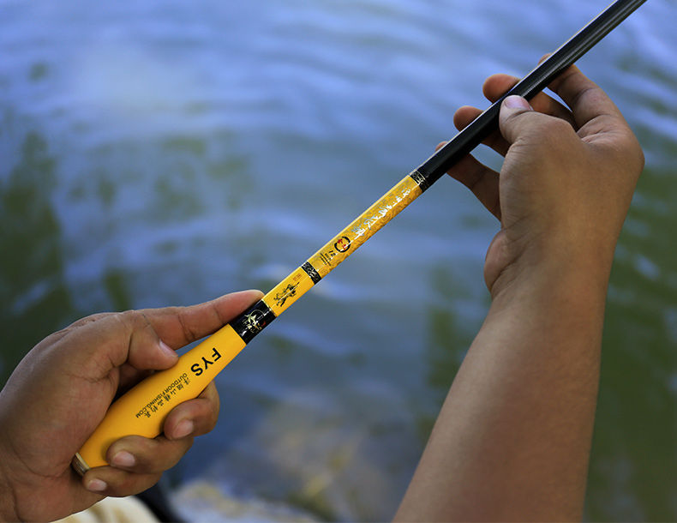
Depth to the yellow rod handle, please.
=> 58.3 cm
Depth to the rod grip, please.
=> 57.0 cm
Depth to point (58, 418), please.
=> 55.8 cm
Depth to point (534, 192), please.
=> 57.3 cm
